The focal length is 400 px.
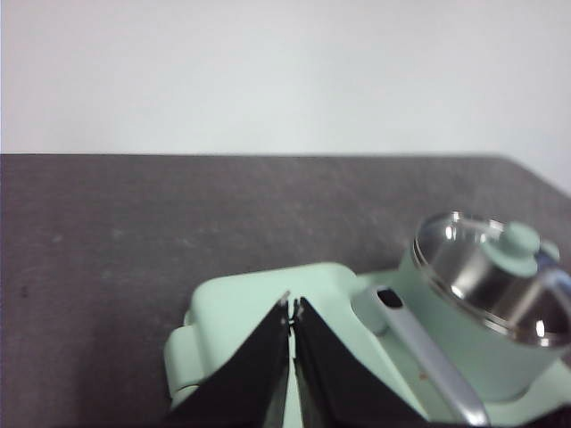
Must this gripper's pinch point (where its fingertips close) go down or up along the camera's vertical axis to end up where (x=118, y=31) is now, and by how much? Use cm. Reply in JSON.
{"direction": "up", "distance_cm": 27.9}

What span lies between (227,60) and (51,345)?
462 mm

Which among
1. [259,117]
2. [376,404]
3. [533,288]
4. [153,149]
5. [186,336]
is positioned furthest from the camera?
[259,117]

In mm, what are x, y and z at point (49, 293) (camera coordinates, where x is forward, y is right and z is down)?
(412, -245, 80)

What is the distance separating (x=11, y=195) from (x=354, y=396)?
580 mm

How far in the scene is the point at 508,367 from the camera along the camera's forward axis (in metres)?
0.329

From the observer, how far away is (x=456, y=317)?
324mm

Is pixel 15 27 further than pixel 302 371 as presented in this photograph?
Yes

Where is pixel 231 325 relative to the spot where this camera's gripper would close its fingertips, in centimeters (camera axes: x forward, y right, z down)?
(20.2, -5.0, 5.9)

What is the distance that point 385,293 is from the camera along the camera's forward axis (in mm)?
335

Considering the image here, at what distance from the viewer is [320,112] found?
0.759 meters

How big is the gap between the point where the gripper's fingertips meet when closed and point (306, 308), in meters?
0.016

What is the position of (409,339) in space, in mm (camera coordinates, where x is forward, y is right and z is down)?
(307, 89, 94)

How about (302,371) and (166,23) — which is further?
(166,23)

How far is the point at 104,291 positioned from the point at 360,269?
31.4 cm

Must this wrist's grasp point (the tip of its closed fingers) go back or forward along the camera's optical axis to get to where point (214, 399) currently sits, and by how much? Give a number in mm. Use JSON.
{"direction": "back", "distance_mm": 50}

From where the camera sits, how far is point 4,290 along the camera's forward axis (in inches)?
15.92

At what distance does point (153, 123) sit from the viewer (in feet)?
2.122

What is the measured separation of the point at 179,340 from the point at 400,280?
0.671 feet

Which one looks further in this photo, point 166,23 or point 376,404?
point 166,23

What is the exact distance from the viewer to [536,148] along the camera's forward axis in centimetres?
108.8

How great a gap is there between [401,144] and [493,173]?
0.762 feet

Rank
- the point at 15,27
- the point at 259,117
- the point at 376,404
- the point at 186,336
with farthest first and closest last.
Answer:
the point at 259,117, the point at 15,27, the point at 186,336, the point at 376,404

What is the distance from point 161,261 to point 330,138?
44.7 centimetres

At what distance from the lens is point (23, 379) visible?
339 millimetres

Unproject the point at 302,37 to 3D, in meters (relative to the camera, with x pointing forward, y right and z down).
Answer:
(0.663, 0.017, -0.288)

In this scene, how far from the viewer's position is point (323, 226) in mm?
613
